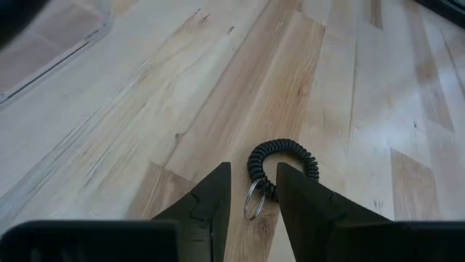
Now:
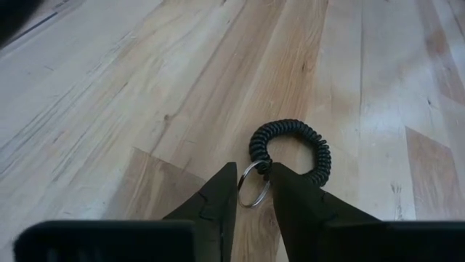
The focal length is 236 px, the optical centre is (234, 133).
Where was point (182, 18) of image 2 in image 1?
[193, 46]
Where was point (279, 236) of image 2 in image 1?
[271, 242]
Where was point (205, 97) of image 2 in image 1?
[211, 118]
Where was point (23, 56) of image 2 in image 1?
[60, 80]
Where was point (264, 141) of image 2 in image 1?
[261, 159]
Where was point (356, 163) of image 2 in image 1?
[343, 180]
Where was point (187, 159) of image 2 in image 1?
[193, 172]
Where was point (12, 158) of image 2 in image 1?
[52, 167]
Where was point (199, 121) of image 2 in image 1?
[205, 139]
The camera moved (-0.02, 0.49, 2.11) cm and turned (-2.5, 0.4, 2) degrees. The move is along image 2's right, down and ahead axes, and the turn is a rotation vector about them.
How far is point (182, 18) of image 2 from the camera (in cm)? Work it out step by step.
Same point in image 1: (193, 46)
Lens distortion: small
With the camera's turn undone = (193, 46) rotated by (2.5, -0.4, -2) degrees = (187, 36)
Parallax in y = 36 - 18 = 18 px
Pixels from centre = 36 - 133 = -97 px
Depth = (focal length · move down - pixels from centre · move ahead) / parallax = (236 · 0.49 - (-97) · 2.11) / 18 = (115.64 - (-204.67)) / 18 = 320.31 / 18 = 17.8 cm
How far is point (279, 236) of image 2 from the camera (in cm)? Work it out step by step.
Same point in image 1: (271, 242)
Lens distortion: small
With the camera's turn undone = (271, 242) rotated by (2.5, -0.4, -2) degrees = (272, 228)
Parallax in y = 228 - 236 = -8 px, too small to triangulate
Depth by eye ≈ 11.6 cm
